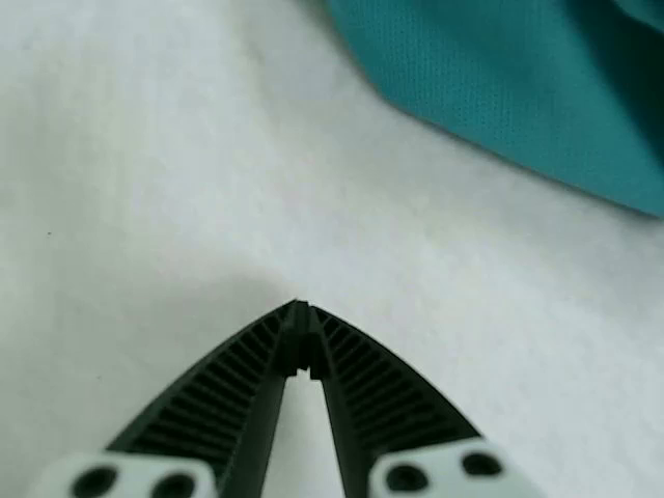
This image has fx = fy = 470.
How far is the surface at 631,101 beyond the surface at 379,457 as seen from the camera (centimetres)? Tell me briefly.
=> About 6.5 centimeters.
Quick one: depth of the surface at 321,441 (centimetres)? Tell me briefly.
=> Maybe 13.9 centimeters.
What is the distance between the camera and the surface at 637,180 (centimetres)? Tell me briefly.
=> Around 14.0 centimeters.
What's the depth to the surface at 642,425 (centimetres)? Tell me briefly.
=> I'd estimate 13.6 centimeters.
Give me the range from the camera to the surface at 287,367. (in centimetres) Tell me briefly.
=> Estimated at 11.5 centimeters.
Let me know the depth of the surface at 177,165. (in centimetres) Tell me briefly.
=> About 15.4 centimeters from the camera.
